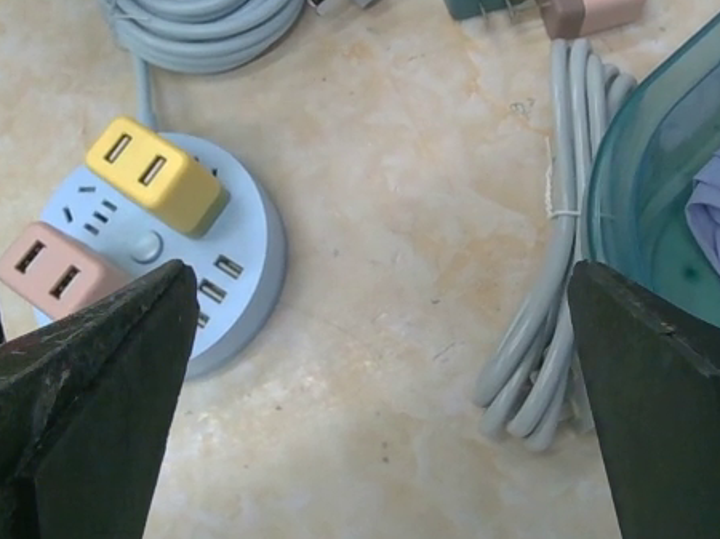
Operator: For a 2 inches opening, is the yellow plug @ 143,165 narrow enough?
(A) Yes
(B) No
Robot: A
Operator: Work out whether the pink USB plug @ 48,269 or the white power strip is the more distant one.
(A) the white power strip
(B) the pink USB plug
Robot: A
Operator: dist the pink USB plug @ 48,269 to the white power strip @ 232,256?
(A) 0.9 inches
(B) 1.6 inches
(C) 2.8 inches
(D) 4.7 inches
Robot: C
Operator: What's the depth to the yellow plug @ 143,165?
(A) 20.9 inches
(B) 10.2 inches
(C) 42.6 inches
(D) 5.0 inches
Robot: B
